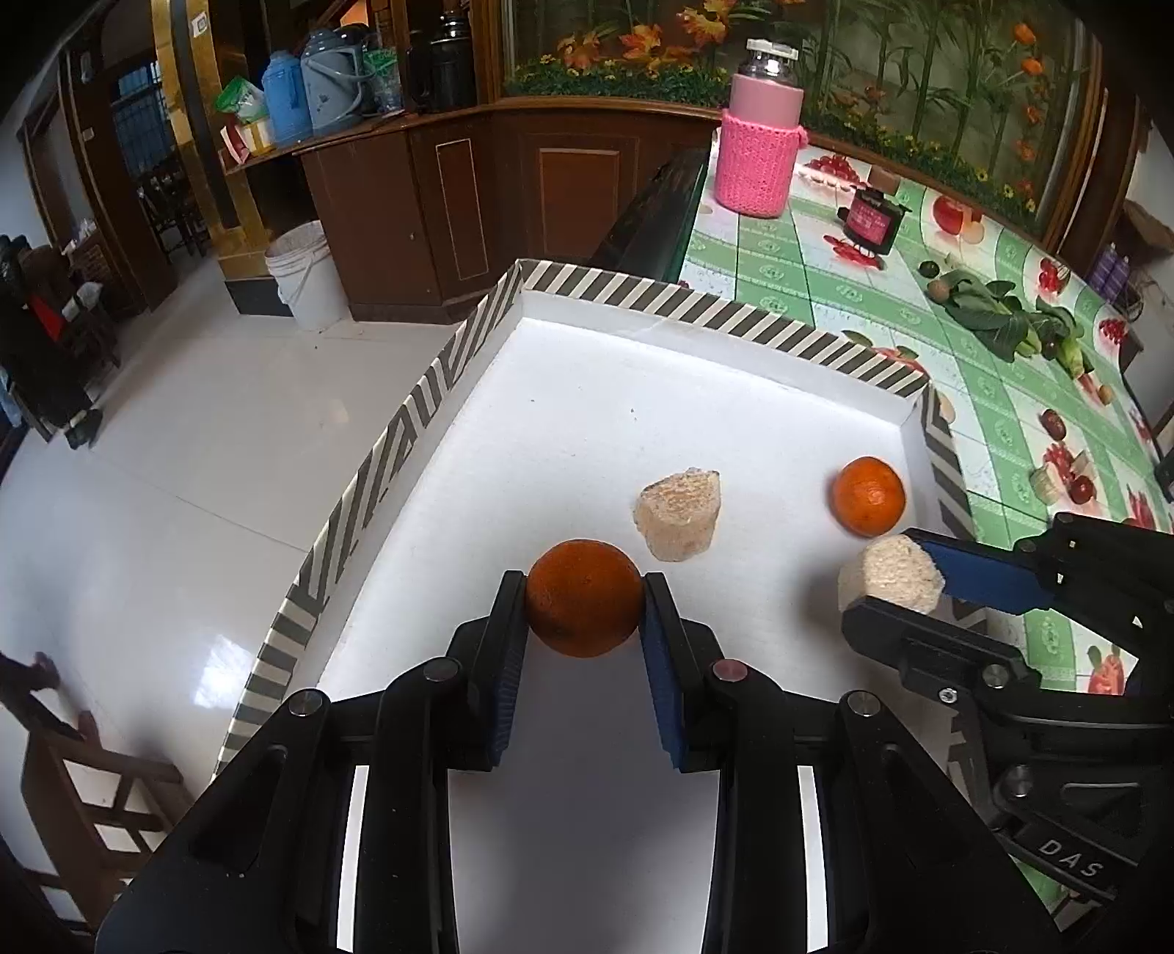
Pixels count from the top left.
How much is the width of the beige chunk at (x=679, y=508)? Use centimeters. about 3.0 cm
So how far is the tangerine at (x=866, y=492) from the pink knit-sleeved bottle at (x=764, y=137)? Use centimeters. about 34.4 cm
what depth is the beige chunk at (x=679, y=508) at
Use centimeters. about 15.1 cm
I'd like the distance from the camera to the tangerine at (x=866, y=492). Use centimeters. about 15.2 cm
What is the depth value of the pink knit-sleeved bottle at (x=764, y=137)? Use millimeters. about 293 mm
